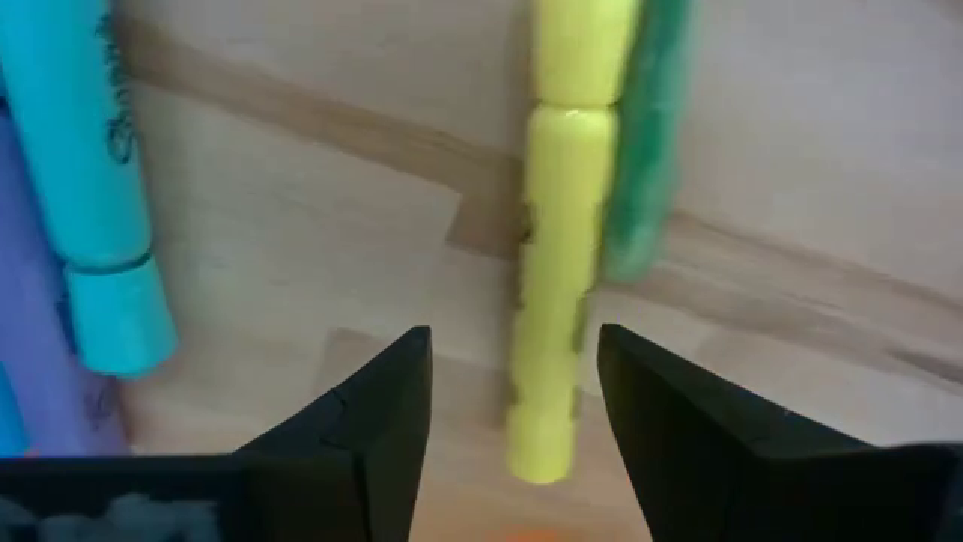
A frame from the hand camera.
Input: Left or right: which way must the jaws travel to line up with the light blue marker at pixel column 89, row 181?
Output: It's left for the light blue marker at pixel column 89, row 181.
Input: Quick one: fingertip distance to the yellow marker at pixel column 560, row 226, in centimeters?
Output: 3.1cm.
